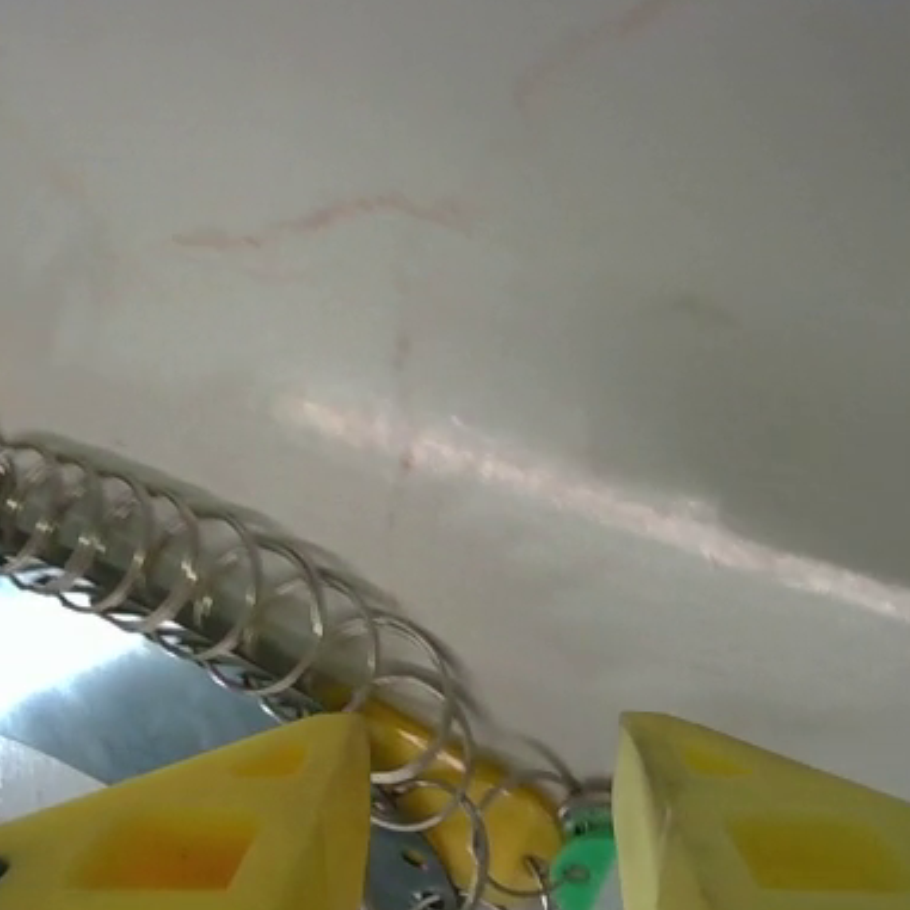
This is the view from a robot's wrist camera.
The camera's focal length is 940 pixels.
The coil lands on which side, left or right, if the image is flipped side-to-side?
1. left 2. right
2

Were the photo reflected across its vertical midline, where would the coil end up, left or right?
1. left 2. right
2

